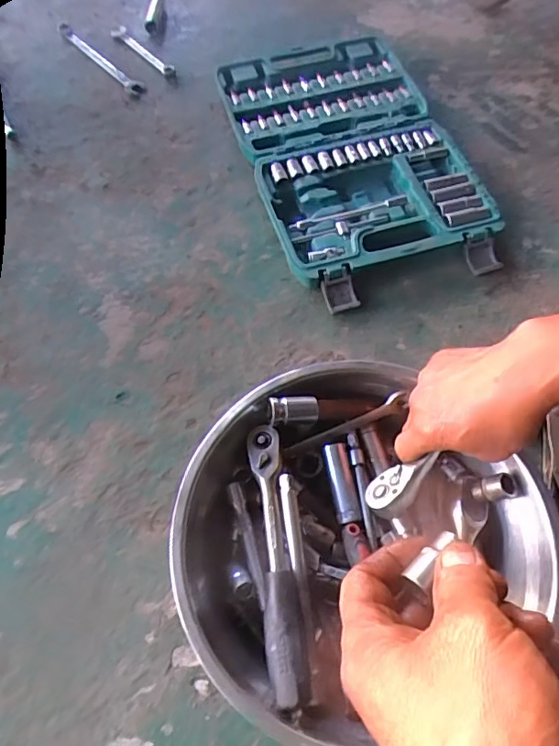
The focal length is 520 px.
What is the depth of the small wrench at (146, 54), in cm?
73.4
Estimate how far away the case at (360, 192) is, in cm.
63.5
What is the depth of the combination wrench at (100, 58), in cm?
72.8
